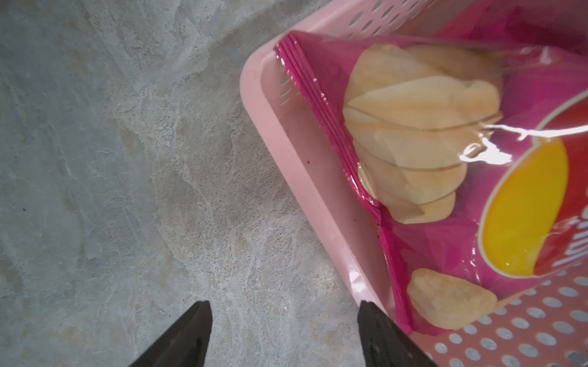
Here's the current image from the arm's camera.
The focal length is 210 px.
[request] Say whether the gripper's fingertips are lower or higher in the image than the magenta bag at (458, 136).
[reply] lower
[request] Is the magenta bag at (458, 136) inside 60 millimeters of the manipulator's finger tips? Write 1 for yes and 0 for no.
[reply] 0
